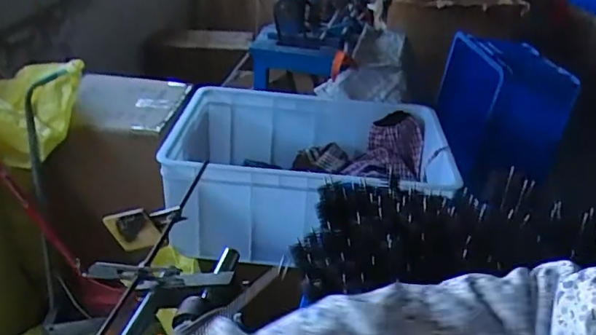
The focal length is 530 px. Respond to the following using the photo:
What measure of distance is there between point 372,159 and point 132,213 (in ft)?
2.917

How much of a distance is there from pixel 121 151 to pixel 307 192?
1.587 feet

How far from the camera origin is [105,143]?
1.208 meters

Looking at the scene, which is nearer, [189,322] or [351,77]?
[189,322]

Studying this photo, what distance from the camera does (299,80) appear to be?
1.488 meters

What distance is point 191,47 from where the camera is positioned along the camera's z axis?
235.6 cm

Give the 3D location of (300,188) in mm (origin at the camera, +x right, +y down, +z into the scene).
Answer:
(5, 40, 1023)

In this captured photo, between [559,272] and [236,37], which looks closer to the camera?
[559,272]

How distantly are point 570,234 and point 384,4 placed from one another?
58.67 inches

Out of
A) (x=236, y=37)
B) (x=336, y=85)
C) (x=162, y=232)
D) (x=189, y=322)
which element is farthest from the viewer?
(x=236, y=37)

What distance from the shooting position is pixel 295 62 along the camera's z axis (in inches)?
54.83

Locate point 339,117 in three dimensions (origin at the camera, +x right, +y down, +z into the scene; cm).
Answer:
(10.5, -12.5, 132.6)

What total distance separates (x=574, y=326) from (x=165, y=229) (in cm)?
38.6

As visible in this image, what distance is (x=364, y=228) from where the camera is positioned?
672 mm

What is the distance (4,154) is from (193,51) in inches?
49.91

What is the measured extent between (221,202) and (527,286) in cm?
81.2

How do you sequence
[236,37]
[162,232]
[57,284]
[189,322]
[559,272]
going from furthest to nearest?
[236,37] → [57,284] → [162,232] → [189,322] → [559,272]

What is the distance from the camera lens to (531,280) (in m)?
0.312

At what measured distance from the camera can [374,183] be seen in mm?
1001

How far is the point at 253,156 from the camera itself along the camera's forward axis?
1.398 meters

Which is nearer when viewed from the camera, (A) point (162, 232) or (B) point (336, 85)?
(A) point (162, 232)

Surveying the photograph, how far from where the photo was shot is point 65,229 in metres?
1.323

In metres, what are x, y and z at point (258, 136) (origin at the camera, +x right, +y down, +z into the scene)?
(-0.102, -0.080, 1.364)
